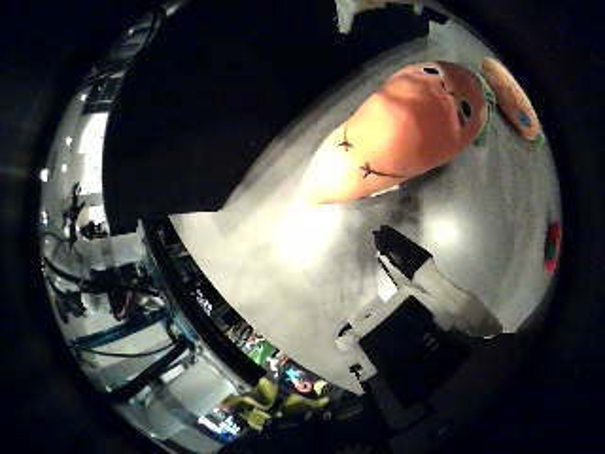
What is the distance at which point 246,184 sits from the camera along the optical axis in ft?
0.517

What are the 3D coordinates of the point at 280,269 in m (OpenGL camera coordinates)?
(-0.021, -0.050, -0.151)

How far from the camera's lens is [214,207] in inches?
6.54

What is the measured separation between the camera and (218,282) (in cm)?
21.3

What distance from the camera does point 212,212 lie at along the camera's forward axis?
19.3 centimetres

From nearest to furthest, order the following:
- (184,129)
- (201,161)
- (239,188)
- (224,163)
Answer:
(184,129) → (201,161) → (224,163) → (239,188)

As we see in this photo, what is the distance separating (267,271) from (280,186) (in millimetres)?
98

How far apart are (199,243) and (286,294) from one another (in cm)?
18.6

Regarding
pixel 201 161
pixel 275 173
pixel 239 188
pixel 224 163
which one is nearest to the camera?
pixel 201 161

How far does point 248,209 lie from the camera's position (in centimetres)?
16.0

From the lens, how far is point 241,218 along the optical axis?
16.8 centimetres

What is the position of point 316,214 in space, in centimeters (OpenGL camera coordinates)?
(1.5, 0.8, -12.7)

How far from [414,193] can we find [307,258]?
0.361 ft

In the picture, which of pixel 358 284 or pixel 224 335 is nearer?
pixel 358 284

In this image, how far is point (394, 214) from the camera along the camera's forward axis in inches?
3.90

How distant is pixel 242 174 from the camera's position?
0.153 metres

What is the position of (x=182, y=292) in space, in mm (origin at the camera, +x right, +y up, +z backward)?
(-270, -158, -245)

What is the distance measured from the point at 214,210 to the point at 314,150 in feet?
0.486

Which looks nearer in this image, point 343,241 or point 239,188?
point 343,241

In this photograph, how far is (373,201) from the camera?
0.344 feet

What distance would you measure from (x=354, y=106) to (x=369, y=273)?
0.488ft

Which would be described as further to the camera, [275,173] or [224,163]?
[275,173]

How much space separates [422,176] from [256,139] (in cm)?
14.7
